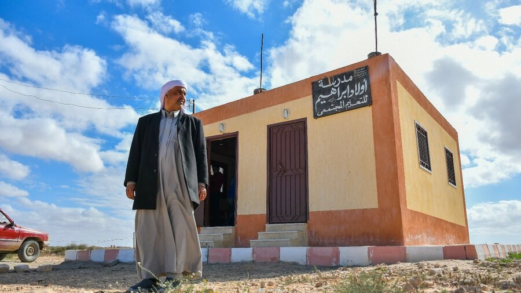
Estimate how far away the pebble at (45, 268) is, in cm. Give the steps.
Endpoints: (36, 268), (52, 267)
Real span ≈ 24.8 cm
Span in pixels = sqrt((52 - 36)^2 + (268 - 267)^2) = 16 px
Focal length ≈ 390 px
Distance from the camera = focal length * real span / span in pixels = 390 * 24.8 / 16 = 604.5 cm
